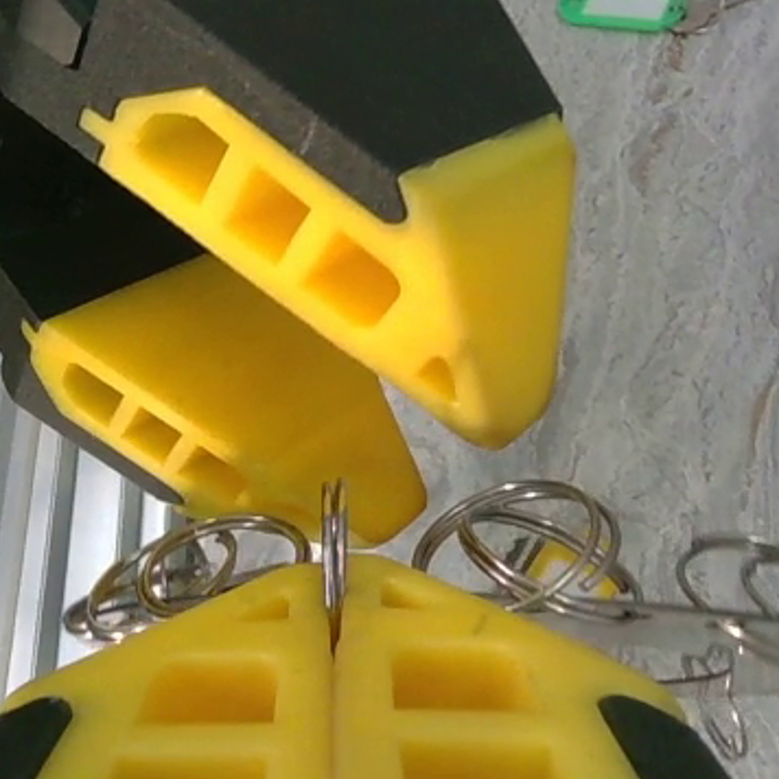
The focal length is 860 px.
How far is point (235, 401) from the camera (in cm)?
13.0
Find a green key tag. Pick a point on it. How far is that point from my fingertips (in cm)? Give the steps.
Where the fingertips would meet: pixel (334, 604), depth ~ 9.3 cm
Green key tag: pixel (596, 5), depth ~ 33.4 cm
Forward = object depth - fingertip depth = 33.4 - 9.3 = 24.1 cm
Right of the fingertips ~ 10.6 cm
Down from the fingertips ~ -14.4 cm
Distance = sqrt(forward**2 + right**2 + down**2) = sqrt(24.1**2 + 10.6**2 + (-14.4)**2) = 30.0 cm
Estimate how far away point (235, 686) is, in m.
0.072
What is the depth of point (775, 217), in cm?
27.2
